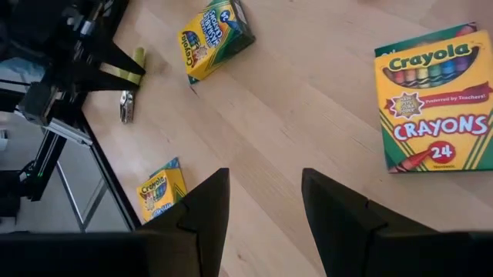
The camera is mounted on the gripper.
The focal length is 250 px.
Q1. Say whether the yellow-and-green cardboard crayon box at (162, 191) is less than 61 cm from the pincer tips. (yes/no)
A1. Yes.

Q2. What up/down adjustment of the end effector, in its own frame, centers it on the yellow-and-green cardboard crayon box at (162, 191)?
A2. Down 13.9 cm.

